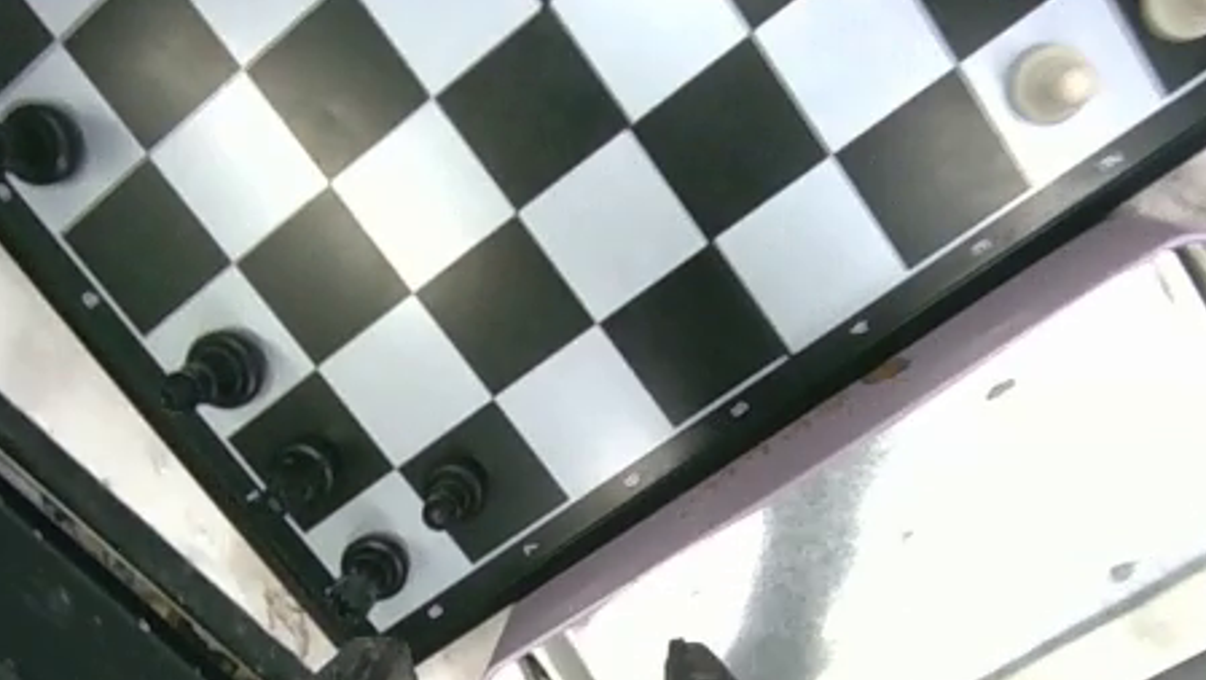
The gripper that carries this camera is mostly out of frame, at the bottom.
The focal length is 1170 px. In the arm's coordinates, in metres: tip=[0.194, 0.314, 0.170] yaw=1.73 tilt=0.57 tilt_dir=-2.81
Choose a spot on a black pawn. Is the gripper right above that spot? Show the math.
Black pawn: at (216, 380)
Going straight down, the gripper lands at: (621, 416)
Offset right in the image ≈ -0.097 m
Offset up in the image ≈ 0.009 m
Image right, in the arm's axes = (cos(yaw), sin(yaw)) = (cos(1.73), sin(1.73)) = (-0.159, 0.987)
Image up, in the arm's axes = (-sin(yaw), cos(yaw)) = (-0.987, -0.159)
Move = offset right · image right + offset up · image up = -0.097 · (-0.159, 0.987) + 0.009 · (-0.987, -0.159) = (0.007, -0.097) m
New position = tip + move = (0.194, 0.314) + (0.007, -0.097) = (0.201, 0.217) m
Distance to move = √(0.007² + (-0.097)²) = 0.097 m
Lined up (within 0.02 m)? 0.097 ≥ 0.02, so no
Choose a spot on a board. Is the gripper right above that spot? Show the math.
Board: at (565, 143)
Going straight down, the gripper lands at: (621, 416)
Offset right in the image ≈ -0.012 m
Offset up in the image ≈ 0.063 m
Image right, in the arm's axes = (cos(yaw), sin(yaw)) = (cos(1.73), sin(1.73)) = (-0.159, 0.987)
Image up, in the arm's axes = (-sin(yaw), cos(yaw)) = (-0.987, -0.159)
Move = offset right · image right + offset up · image up = -0.012 · (-0.159, 0.987) + 0.063 · (-0.987, -0.159) = (-0.060, -0.022) m
New position = tip + move = (0.194, 0.314) + (-0.060, -0.022) = (0.134, 0.292) m
Distance to move = √((-0.060)² + (-0.022)²) = 0.064 m
Lined up (within 0.02 m)? 0.064 ≥ 0.02, so no
